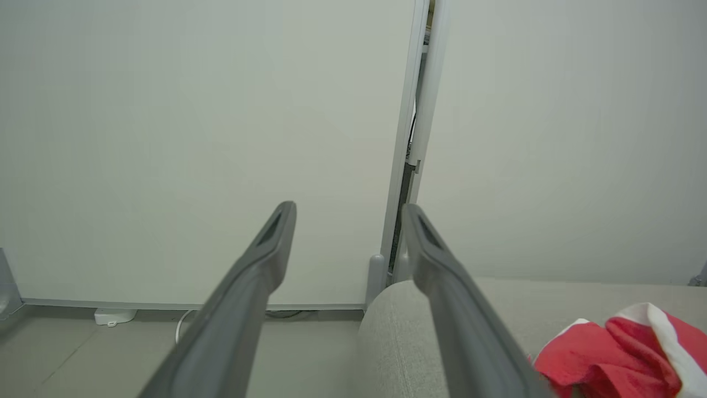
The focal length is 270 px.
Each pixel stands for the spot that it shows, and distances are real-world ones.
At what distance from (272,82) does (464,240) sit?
622 mm

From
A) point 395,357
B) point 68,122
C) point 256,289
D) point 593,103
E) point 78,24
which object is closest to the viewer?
point 256,289

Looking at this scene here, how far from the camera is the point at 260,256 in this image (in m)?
0.078

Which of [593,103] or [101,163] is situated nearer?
[101,163]

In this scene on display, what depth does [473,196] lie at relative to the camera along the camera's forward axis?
696 millimetres

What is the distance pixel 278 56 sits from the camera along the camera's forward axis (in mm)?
544

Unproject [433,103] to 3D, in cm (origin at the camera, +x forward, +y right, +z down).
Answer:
(60.6, 18.8, -21.2)

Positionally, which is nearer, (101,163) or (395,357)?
(395,357)

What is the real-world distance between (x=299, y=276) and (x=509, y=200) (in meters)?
0.594

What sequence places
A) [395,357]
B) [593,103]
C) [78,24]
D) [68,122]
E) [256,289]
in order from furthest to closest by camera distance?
[593,103] → [68,122] → [78,24] → [395,357] → [256,289]

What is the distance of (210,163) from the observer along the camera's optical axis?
23.59 inches

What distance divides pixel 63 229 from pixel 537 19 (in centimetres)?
117.8

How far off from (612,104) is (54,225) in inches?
54.50

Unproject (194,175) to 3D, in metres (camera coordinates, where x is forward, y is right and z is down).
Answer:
(0.603, -0.349, -0.048)

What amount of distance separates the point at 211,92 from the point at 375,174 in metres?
0.394

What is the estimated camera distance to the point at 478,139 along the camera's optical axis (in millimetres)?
644

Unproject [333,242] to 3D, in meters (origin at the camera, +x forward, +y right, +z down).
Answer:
(0.698, -0.044, 0.117)

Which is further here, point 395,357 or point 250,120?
point 250,120

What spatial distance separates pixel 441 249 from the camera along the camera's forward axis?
8.1 cm

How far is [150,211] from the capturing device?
2.031 ft

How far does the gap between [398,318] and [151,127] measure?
0.608m

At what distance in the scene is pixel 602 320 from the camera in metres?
0.347

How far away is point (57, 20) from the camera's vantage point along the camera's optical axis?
0.477 metres
